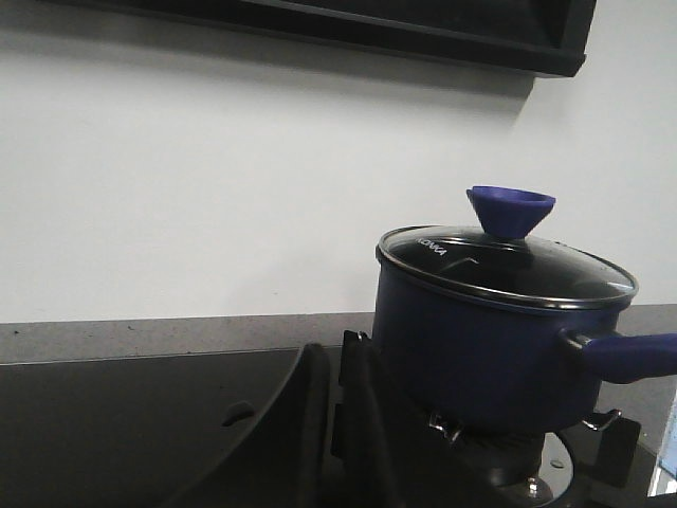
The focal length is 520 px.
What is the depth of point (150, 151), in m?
0.53
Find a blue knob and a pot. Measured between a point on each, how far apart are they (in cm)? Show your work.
Blue knob: pixel (510, 210), depth: about 34.2 cm
Pot: pixel (476, 339), depth: about 30.0 cm
Difference across the image: about 8.3 cm
Depth difference = 34.2 - 30.0 = 4.2 cm
Total distance = sqrt(difference across the image^2 + depth difference^2) = sqrt(8.3^2 + 4.2^2) = 9.3 cm
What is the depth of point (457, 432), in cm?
32.8
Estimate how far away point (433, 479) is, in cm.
6.3
